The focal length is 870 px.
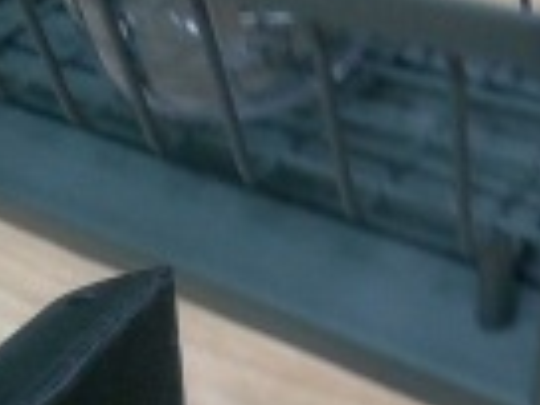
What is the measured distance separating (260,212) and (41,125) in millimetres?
85

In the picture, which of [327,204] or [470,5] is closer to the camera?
[470,5]

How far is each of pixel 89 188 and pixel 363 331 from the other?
3.83 inches

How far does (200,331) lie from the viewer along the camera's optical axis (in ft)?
0.746

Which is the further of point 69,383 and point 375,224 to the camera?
point 375,224

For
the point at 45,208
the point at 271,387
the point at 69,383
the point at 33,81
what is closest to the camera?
the point at 69,383

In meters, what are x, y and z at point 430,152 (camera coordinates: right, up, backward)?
(0.040, 0.012, -0.211)

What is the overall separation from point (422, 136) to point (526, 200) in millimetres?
34

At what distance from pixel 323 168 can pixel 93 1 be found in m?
0.061

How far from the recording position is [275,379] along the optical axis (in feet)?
0.691

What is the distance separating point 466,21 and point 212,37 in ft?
0.241

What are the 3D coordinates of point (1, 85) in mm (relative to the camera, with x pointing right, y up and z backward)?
(-79, 35, -287)

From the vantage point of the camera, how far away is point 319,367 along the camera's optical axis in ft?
0.690

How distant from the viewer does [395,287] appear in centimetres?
20.0

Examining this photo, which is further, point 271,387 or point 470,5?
point 271,387

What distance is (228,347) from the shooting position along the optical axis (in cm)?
22.1

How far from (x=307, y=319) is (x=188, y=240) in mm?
43

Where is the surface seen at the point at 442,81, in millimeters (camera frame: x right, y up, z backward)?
(46, 32, -228)

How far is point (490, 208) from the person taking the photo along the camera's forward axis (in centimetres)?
19.4

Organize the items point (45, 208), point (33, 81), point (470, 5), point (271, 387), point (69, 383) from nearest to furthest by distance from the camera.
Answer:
point (69, 383) → point (470, 5) → point (271, 387) → point (45, 208) → point (33, 81)

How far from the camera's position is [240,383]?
0.694 feet

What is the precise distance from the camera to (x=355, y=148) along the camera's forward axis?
21.8 cm

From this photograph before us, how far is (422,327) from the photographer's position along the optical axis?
0.192 m
